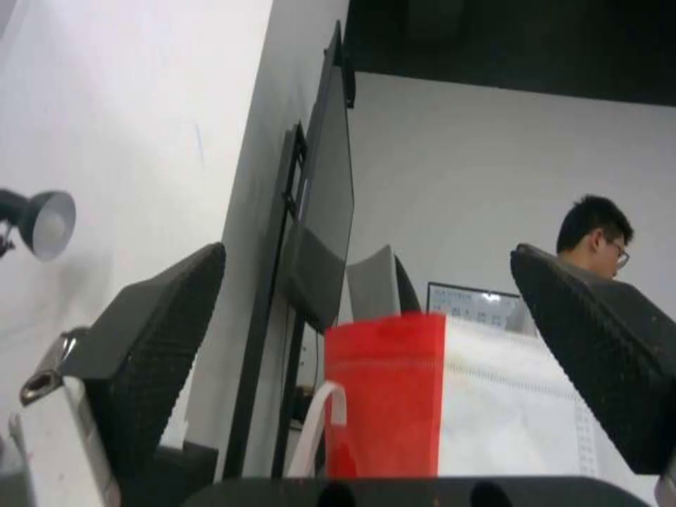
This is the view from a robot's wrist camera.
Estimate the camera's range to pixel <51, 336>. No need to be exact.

0.85 metres.

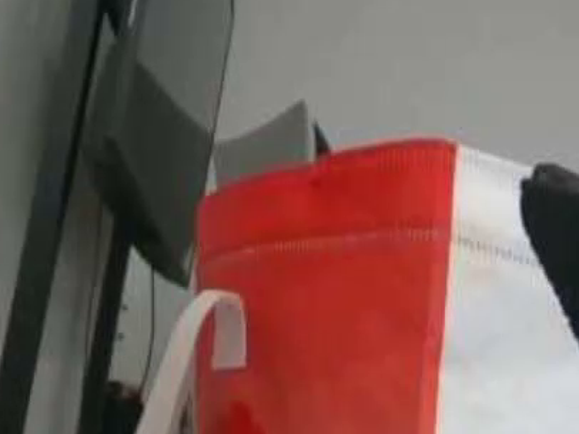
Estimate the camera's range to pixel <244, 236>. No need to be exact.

0.28 metres.

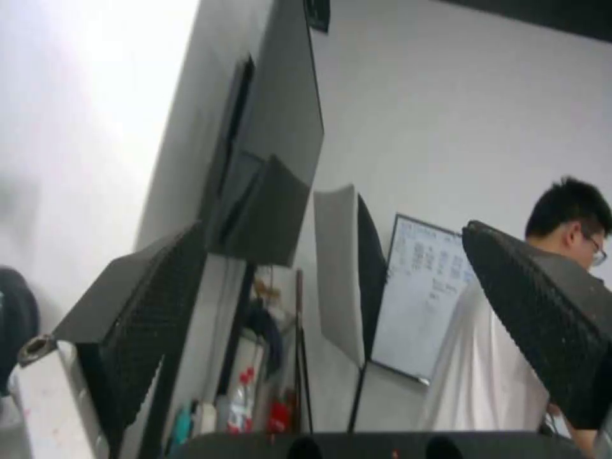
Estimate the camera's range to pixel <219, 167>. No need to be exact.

0.84 metres.

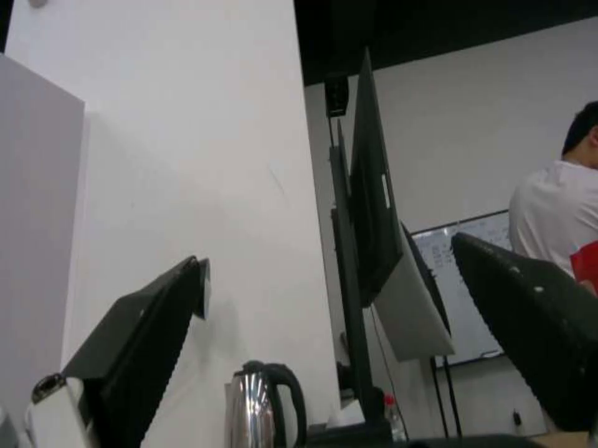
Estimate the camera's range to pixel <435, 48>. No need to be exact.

3.18 metres.

